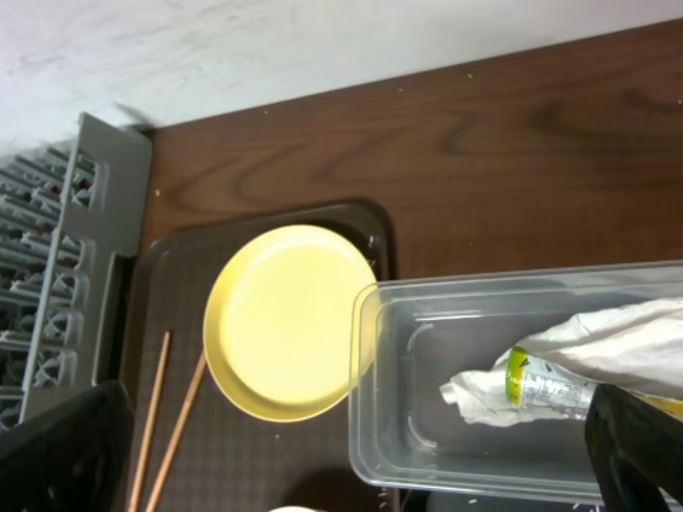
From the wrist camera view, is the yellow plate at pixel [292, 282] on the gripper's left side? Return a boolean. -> true
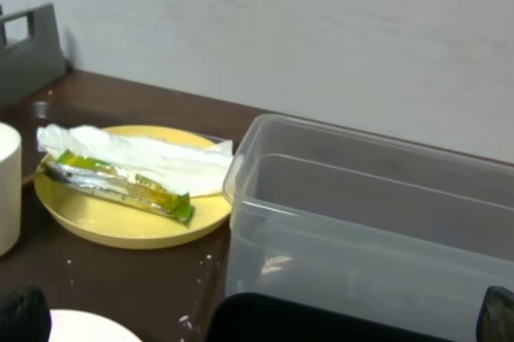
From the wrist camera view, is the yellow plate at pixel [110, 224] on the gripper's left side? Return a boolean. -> true
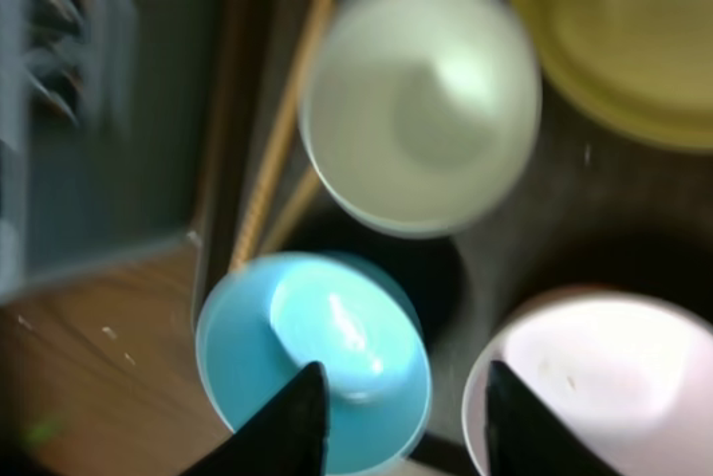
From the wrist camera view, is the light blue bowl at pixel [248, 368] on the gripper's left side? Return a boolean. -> true
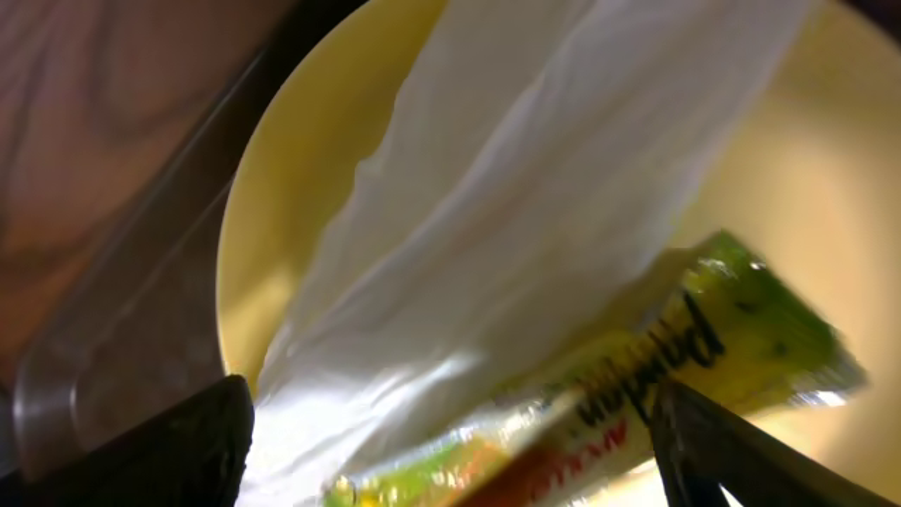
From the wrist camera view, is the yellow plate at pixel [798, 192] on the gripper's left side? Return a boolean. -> false
